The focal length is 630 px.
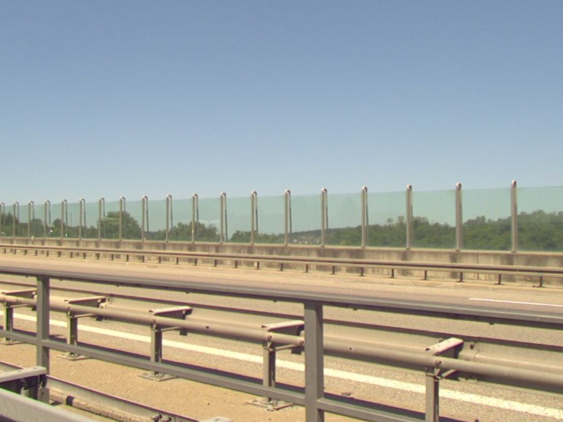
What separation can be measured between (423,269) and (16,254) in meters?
29.1

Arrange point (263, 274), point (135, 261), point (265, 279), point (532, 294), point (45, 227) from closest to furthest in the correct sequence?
point (532, 294)
point (265, 279)
point (263, 274)
point (135, 261)
point (45, 227)

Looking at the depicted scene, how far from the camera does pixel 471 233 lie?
23.9 meters

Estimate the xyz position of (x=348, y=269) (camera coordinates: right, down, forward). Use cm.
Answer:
(276, 237, 2672)

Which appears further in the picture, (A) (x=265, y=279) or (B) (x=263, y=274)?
(B) (x=263, y=274)

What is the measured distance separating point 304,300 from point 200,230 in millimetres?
17566

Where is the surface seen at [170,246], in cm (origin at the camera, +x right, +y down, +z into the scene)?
(-598, 184, 3326)

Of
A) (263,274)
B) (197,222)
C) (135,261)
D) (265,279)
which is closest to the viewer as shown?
(265,279)

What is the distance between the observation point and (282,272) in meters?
27.8

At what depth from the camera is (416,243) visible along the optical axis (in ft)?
82.5

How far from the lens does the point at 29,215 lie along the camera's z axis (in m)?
41.8

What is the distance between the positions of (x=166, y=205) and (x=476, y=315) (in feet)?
76.3

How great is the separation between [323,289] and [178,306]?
295 inches

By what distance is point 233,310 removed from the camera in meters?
12.8

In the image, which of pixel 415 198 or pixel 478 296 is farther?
pixel 415 198

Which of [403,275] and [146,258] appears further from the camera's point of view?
[146,258]

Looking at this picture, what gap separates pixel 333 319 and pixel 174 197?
23.5 metres

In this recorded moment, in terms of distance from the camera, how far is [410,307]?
14.7m

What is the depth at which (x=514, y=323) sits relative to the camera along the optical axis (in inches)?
473

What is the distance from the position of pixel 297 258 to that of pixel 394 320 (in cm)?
1499

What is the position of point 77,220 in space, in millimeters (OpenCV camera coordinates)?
(-12816, 569, 38508)

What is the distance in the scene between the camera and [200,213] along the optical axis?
32.6m

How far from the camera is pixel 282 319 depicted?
443 inches
